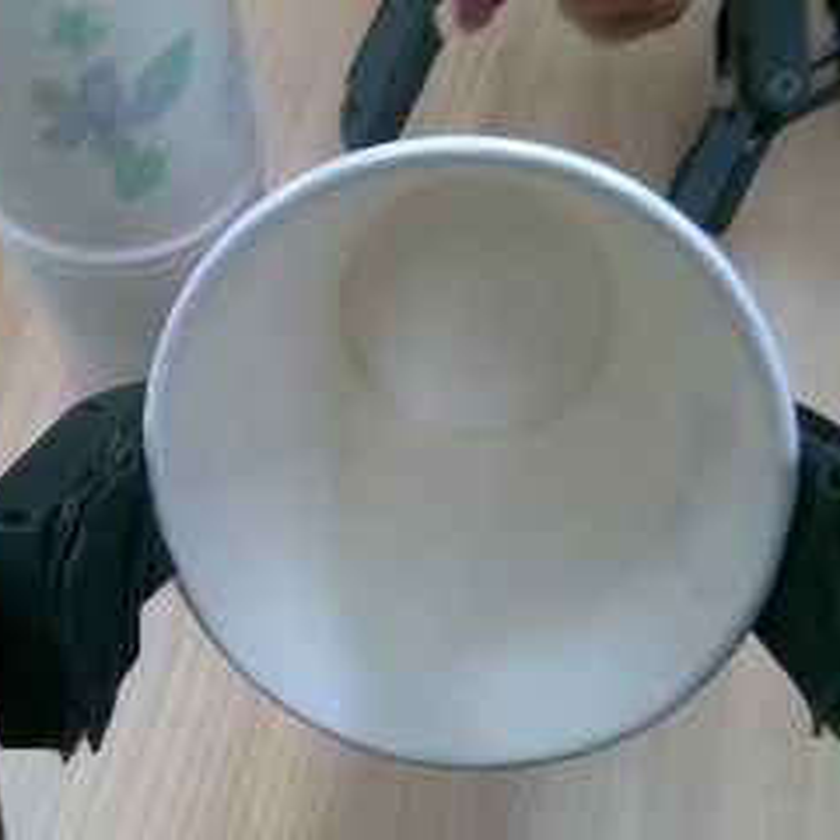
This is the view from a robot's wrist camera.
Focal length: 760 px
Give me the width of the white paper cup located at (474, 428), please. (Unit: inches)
Somewhere near 2.8in.
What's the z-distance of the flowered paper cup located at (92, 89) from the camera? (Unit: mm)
I'd say 134mm.
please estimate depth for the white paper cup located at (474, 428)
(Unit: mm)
159mm.
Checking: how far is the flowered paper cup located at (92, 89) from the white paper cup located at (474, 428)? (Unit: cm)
My estimate is 9.7cm.
